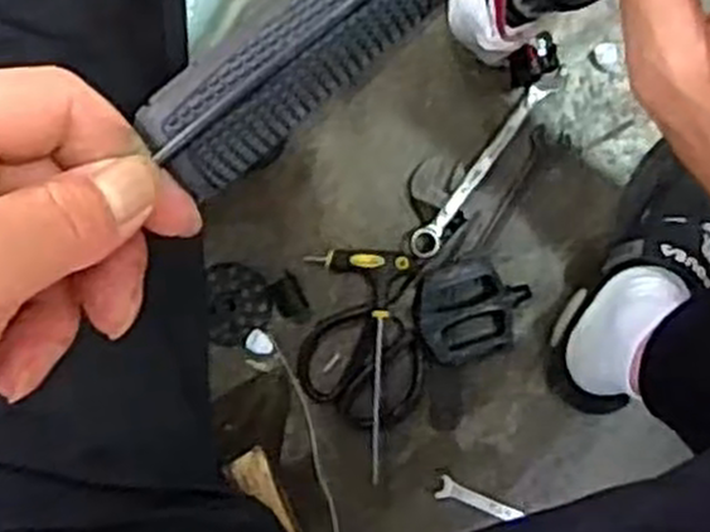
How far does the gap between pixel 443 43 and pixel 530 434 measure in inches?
14.46

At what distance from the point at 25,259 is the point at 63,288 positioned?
0.146 ft

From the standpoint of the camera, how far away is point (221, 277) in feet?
2.937

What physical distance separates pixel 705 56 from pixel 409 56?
0.577 meters

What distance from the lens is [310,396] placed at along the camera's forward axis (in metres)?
0.901

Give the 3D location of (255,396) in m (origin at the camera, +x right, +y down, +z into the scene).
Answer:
(-0.086, 0.112, 0.835)

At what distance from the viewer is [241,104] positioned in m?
0.258

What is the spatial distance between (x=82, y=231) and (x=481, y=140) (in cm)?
67.0

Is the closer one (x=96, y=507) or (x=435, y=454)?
(x=96, y=507)

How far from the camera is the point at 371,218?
88.8 cm

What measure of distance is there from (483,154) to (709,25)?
0.577 metres

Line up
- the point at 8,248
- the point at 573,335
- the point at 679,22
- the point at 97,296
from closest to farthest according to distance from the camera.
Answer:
1. the point at 8,248
2. the point at 97,296
3. the point at 679,22
4. the point at 573,335

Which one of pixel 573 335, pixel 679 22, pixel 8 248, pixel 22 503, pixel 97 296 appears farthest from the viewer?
pixel 573 335

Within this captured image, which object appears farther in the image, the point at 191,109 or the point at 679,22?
the point at 679,22

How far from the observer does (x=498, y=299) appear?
88.4cm

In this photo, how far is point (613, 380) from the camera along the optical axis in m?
0.773

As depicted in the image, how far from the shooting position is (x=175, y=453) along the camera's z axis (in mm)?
571

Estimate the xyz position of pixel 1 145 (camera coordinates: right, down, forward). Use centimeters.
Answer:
(-8.6, -2.9, 23.6)

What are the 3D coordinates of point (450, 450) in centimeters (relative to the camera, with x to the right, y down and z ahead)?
(8.9, 17.2, 90.1)

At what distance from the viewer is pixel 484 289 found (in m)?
0.881

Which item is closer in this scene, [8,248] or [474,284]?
[8,248]

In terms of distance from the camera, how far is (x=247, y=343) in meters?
0.890

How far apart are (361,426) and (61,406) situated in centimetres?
42.1
